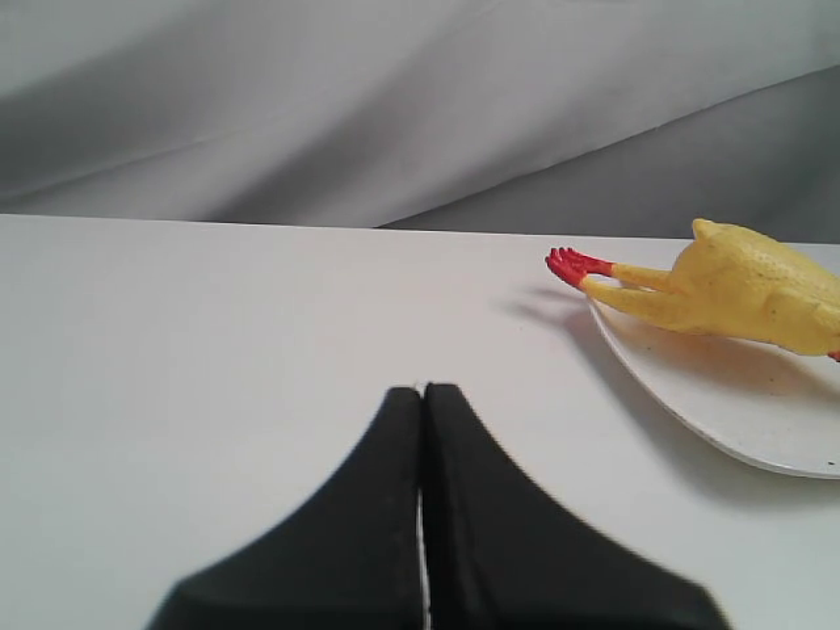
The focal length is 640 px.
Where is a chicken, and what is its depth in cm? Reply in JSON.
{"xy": [739, 285], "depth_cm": 44.7}
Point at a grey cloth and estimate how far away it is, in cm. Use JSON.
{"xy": [754, 160], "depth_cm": 91.0}
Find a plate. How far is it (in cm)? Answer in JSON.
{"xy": [763, 400], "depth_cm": 45.5}
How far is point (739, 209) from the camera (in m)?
0.952
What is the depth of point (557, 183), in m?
0.919
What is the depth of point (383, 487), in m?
0.080
